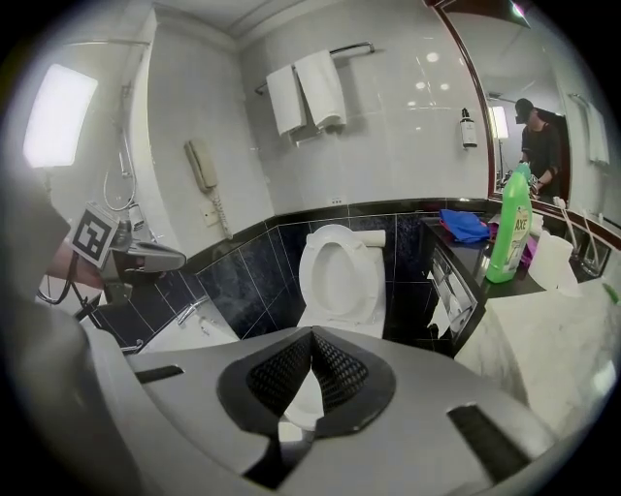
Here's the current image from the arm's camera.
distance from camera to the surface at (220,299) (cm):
55.1
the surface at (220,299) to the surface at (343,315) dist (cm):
54.5
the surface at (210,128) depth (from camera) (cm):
45.6
